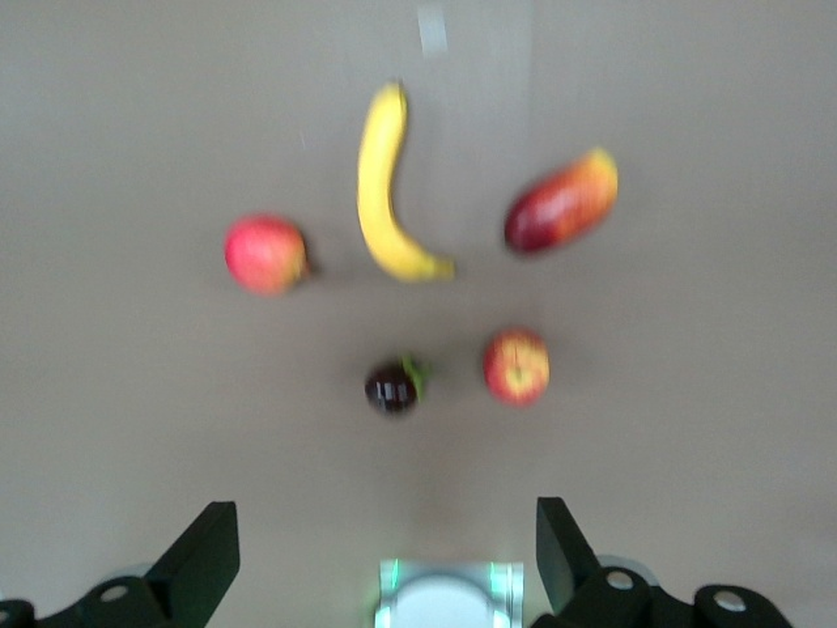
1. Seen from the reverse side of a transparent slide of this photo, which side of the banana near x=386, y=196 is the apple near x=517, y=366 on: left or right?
left
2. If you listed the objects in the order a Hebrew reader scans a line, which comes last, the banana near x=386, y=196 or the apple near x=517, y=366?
the banana
